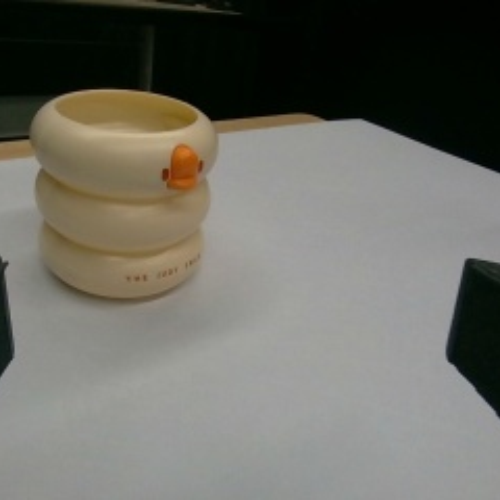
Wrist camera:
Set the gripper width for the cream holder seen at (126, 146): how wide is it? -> around 9.5 centimetres
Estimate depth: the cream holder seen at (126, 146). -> around 21.3 centimetres
